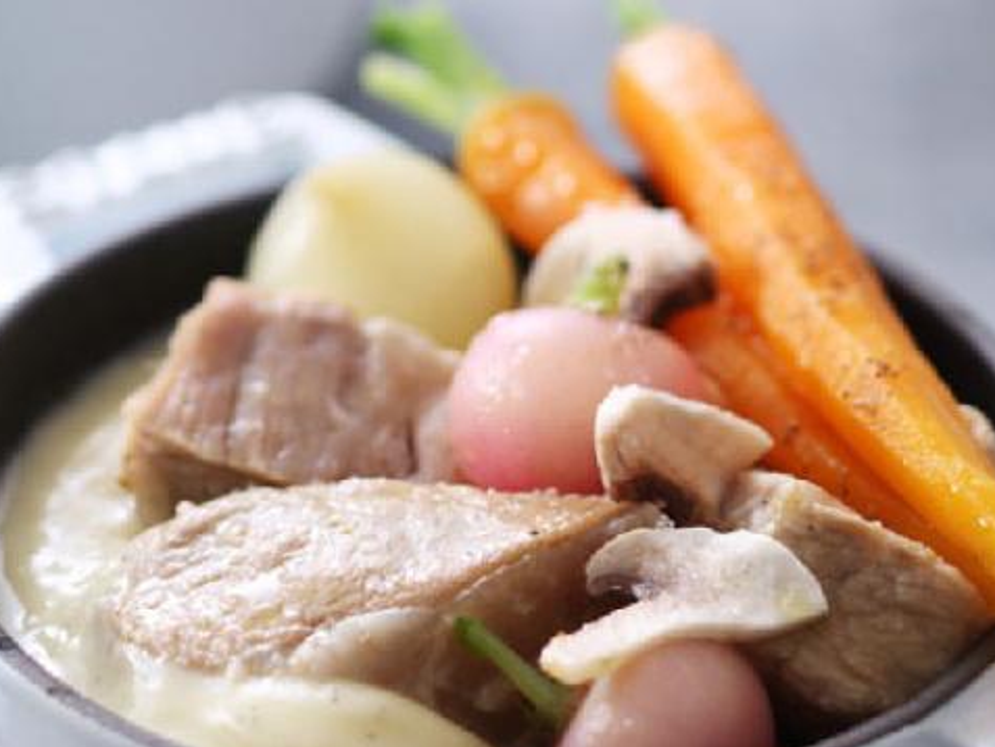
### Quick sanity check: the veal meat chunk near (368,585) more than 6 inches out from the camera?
yes

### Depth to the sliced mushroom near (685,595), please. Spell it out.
thirteen inches

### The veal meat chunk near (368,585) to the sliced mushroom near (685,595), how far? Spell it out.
one inch

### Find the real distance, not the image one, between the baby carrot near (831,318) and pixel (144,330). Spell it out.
three inches

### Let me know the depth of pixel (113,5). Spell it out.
nineteen inches

